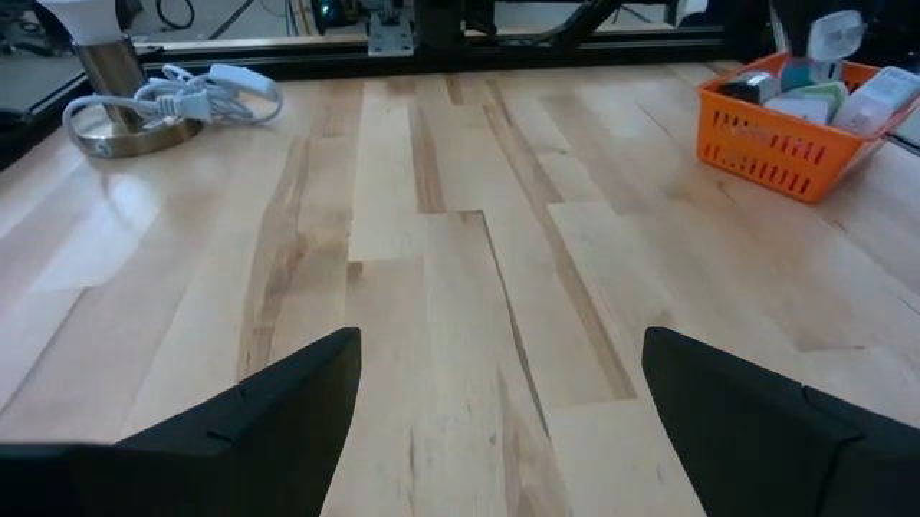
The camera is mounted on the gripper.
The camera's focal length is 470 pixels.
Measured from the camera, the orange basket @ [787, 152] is 31 centimetres away.
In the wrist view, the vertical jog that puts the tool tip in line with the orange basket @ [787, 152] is 2 centimetres up.
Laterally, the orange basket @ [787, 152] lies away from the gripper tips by 21 centimetres right.
